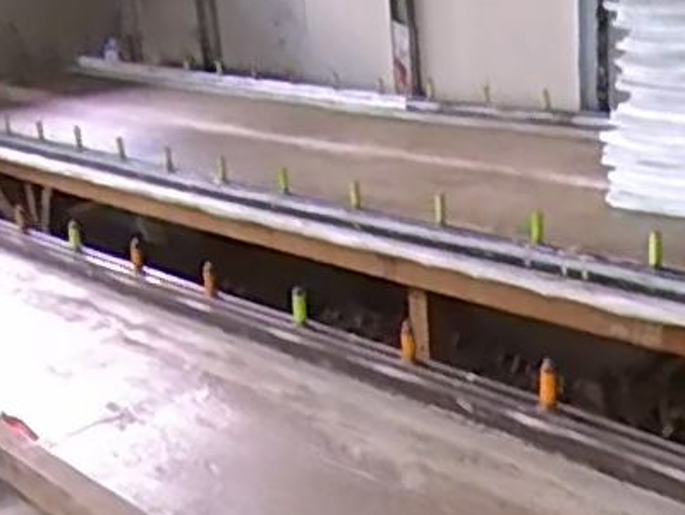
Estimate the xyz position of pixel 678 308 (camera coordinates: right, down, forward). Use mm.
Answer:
(402, 61, 1281)

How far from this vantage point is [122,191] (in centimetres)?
235.0

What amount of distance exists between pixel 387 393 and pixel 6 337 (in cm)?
59.6

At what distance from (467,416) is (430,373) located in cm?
7.0

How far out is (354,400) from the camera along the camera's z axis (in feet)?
3.696

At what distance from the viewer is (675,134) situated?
5.341ft

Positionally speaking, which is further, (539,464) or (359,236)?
(359,236)

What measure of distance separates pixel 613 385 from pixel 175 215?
0.916 metres

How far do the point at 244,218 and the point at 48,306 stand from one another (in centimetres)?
55.1

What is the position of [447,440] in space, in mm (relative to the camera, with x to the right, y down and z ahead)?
(101, 176, 1034)

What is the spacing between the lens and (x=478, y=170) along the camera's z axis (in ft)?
6.672

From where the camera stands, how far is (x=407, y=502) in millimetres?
917

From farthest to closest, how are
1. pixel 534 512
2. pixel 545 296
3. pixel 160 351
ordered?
pixel 545 296 > pixel 160 351 > pixel 534 512

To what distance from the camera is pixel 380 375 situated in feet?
3.866

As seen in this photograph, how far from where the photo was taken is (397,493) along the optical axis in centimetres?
93.3

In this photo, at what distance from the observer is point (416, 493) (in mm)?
932

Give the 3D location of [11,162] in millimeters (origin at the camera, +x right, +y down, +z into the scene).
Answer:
(-707, -202, 2346)

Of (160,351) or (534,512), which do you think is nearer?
(534,512)

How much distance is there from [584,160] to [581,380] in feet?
1.367

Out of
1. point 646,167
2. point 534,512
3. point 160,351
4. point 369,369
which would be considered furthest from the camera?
point 646,167

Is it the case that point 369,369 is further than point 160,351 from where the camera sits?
No

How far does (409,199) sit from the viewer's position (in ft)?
6.396

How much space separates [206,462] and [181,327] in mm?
412
